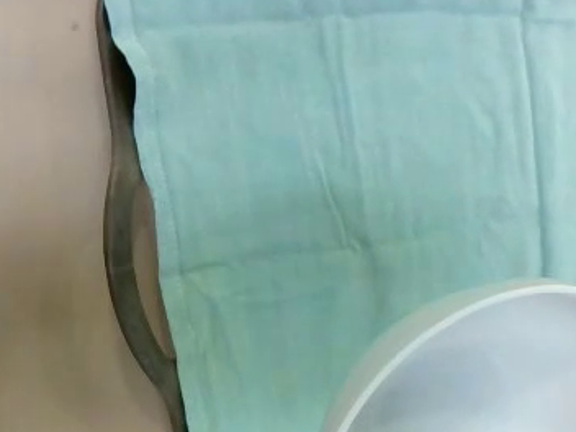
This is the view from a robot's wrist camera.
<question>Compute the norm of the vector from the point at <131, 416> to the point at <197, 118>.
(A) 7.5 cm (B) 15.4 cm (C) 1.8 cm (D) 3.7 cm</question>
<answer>B</answer>
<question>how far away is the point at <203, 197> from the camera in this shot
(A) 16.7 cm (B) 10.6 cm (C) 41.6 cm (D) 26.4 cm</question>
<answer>D</answer>
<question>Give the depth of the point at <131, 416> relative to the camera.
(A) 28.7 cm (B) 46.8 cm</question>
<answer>A</answer>
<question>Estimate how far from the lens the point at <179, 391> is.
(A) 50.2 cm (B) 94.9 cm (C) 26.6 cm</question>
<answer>C</answer>
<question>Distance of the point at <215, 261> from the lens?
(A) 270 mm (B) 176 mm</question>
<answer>A</answer>
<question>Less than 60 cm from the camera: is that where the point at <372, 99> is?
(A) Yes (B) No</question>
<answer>A</answer>
